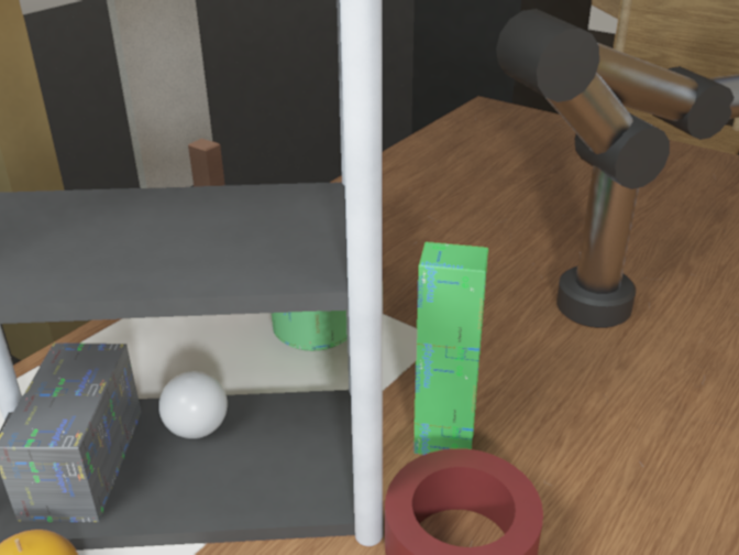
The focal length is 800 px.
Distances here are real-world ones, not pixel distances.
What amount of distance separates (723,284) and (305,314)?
491mm

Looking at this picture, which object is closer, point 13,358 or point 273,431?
point 273,431

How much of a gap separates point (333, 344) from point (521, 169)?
51.2cm

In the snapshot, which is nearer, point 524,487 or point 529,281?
point 524,487

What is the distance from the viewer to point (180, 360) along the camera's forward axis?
2.665 feet

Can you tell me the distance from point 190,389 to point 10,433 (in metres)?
0.14

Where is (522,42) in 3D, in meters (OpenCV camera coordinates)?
(0.130, -0.199, 0.679)

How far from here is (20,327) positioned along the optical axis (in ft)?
6.90

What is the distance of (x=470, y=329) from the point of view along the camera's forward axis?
0.62 m

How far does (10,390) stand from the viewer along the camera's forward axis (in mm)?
720

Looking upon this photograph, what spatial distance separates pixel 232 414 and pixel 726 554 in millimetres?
421

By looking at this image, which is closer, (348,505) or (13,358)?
(348,505)

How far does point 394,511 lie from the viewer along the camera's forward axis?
0.58 meters

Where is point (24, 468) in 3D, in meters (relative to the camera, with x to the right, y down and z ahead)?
(-0.252, 0.140, 0.592)

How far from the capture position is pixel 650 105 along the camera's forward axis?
80.6cm

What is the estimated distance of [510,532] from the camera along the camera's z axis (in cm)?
56.8

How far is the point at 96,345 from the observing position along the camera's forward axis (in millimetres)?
683
